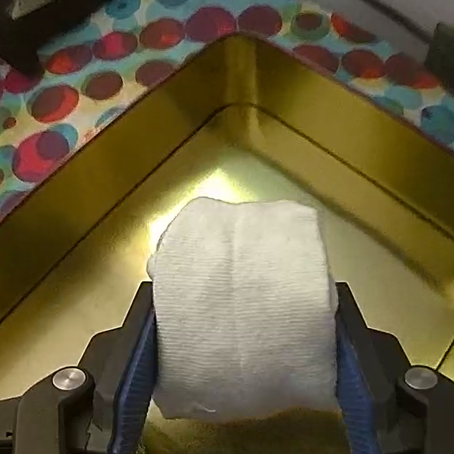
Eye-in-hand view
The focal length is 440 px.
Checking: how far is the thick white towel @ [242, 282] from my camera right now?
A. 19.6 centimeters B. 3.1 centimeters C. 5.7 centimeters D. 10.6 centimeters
D
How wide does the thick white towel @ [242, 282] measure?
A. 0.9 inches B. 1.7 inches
B
